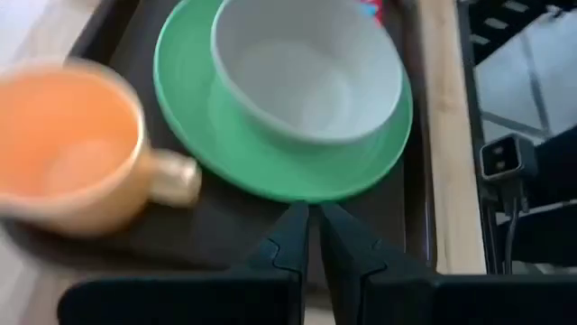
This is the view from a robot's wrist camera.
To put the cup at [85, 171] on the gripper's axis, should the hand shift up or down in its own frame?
down
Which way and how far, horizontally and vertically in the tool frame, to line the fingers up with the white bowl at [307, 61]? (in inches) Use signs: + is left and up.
[-0.3, +2.1]
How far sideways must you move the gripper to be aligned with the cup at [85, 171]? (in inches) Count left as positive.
+6.8
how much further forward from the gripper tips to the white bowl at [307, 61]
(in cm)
24.5
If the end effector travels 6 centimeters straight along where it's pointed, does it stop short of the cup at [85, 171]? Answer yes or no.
yes
